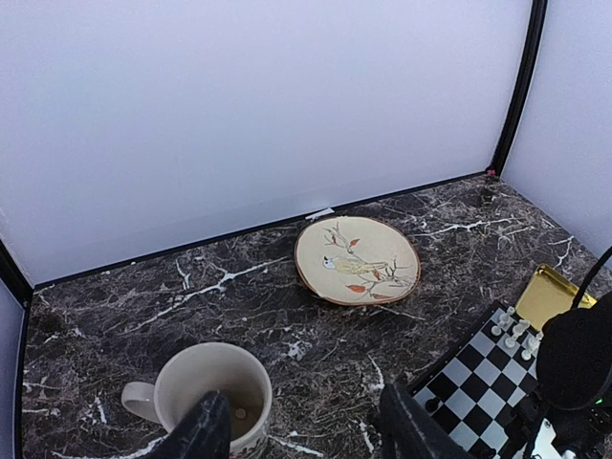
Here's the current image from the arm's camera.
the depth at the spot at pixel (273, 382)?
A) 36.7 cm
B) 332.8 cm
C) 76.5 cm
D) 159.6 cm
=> A) 36.7 cm
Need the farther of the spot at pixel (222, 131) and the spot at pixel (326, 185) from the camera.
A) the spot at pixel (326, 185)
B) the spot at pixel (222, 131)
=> A) the spot at pixel (326, 185)
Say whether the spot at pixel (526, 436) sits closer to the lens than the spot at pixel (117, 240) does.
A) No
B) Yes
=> B) Yes
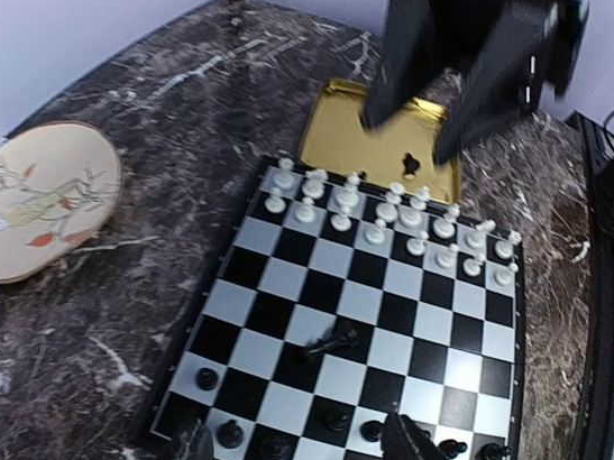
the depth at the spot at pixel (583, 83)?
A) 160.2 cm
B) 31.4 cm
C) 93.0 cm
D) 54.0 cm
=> D) 54.0 cm
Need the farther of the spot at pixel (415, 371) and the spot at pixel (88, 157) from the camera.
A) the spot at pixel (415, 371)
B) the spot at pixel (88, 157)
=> B) the spot at pixel (88, 157)
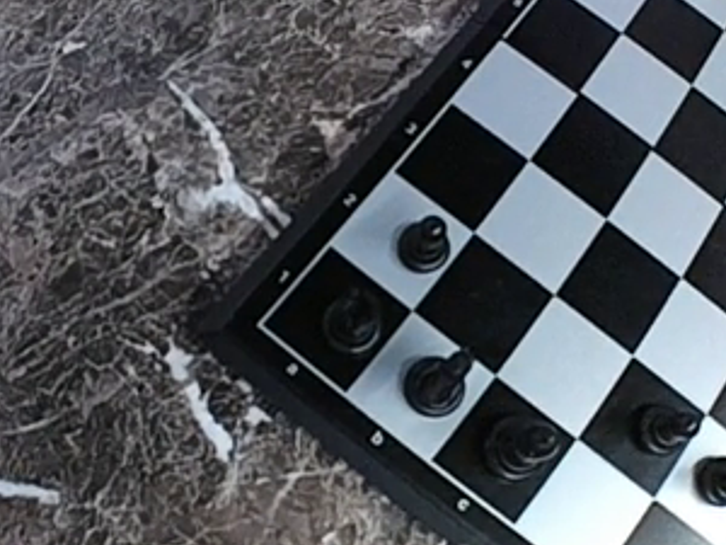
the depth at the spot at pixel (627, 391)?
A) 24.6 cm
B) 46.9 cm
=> A) 24.6 cm
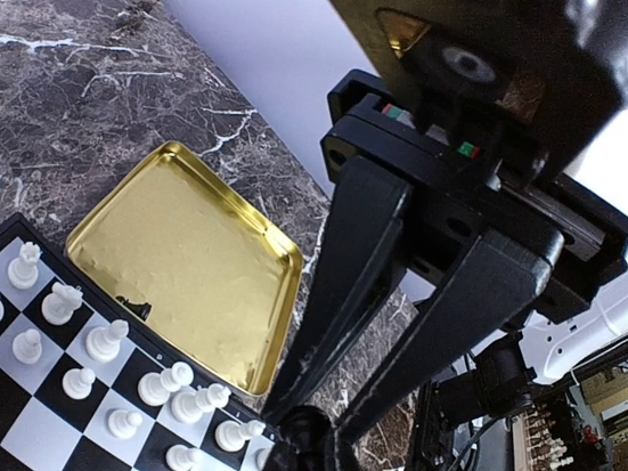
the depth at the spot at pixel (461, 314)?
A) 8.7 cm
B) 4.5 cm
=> A) 8.7 cm
